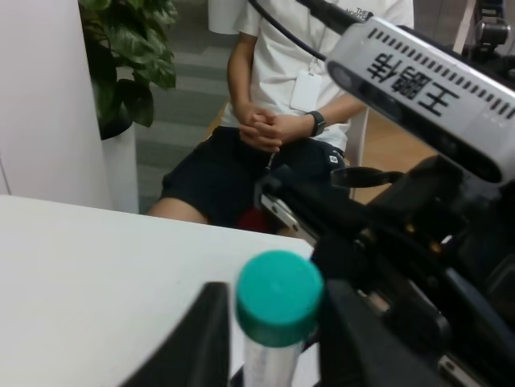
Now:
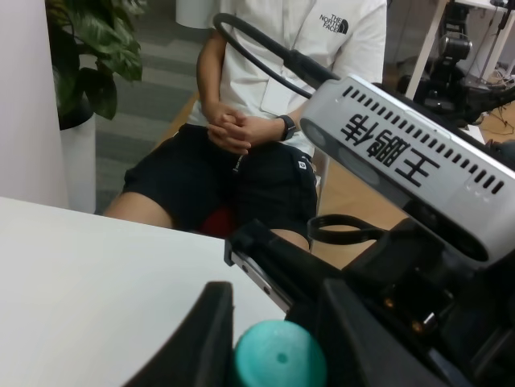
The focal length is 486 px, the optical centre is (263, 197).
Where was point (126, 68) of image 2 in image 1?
[161, 76]
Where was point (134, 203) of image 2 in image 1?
[172, 207]
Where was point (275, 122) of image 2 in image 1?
[305, 119]
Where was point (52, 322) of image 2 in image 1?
[98, 312]
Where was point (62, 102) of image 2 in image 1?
[102, 113]
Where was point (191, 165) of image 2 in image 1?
[225, 166]
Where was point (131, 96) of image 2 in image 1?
[168, 104]
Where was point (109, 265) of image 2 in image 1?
[149, 260]
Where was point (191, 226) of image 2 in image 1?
[227, 225]
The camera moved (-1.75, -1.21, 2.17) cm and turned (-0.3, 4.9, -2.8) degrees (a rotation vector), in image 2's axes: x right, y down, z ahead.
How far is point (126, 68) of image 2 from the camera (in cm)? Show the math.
Match in image 1: (161, 76)
Lens distortion: small
With the camera's turn undone = (161, 76) rotated by (0.3, -4.9, 2.8) degrees = (123, 65)
Disparity in x = 123 − 126 = -3 px, too small to triangulate
Depth by eye ≈ 113.9 cm
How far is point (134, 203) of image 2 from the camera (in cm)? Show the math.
Match in image 1: (172, 207)
Lens distortion: small
With the camera's turn undone = (172, 207) rotated by (0.3, -4.9, 2.8) degrees = (128, 199)
Disparity in x = 128 − 134 = -6 px, too small to triangulate
Depth by eye ≈ 92.7 cm
